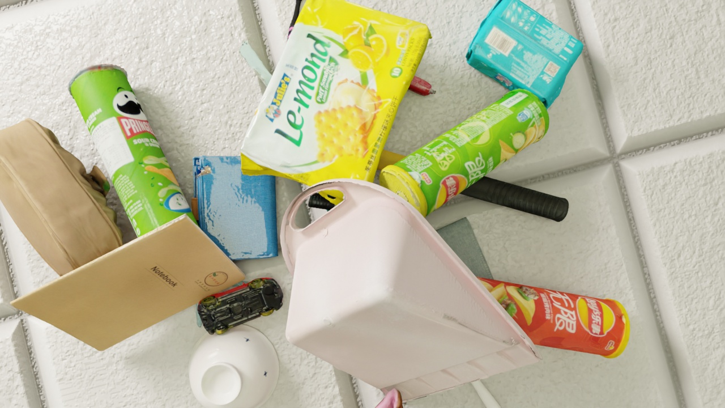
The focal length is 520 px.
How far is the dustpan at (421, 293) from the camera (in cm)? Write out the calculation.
Edges: (302, 190), (471, 382)
Real span parallel to the image plane ≈ 28.8 cm
Span in the image = √((471 - 302)² + (382 - 190)²) = 256 px
Depth = focal length × real span / span in the image = 520 × 28.8 / 256 = 58.5 cm
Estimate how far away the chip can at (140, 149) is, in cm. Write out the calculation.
Edges: (91, 66), (164, 223)
Real span parallel to the image plane ≈ 20.9 cm
Span in the image = √((164 - 91)² + (223 - 66)²) = 173 px
Depth = focal length × real span / span in the image = 520 × 20.9 / 173 = 62.8 cm
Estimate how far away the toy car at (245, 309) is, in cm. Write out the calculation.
Edges: (200, 321), (281, 289)
Real span parallel to the image plane ≈ 11.1 cm
Span in the image = √((281 - 200)² + (321 - 289)²) = 87 px
Depth = focal length × real span / span in the image = 520 × 11.1 / 87 = 66.3 cm
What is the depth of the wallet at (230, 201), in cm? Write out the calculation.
Edges: (234, 156), (234, 260)
Real span parallel to the image plane ≈ 13.2 cm
Span in the image = 260 - 156 = 104 px
Depth = focal length × real span / span in the image = 520 × 13.2 / 104 = 66.0 cm
